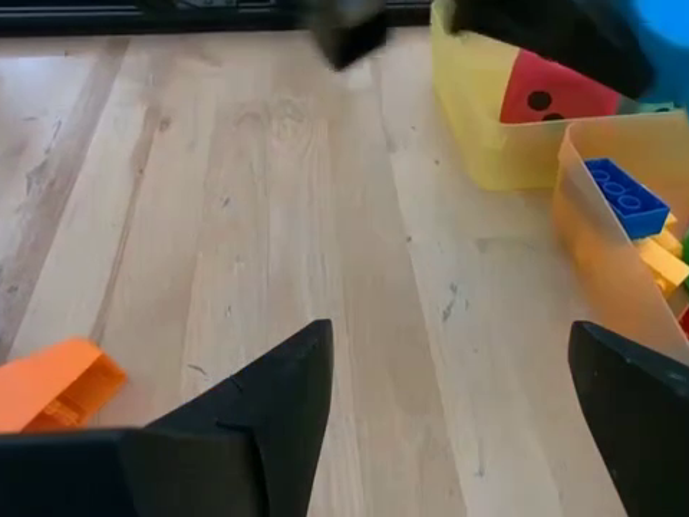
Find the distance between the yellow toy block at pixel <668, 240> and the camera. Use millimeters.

Roughly 293 millimeters.

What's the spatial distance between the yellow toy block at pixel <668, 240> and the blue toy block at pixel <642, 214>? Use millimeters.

That's roughly 42 millimeters.

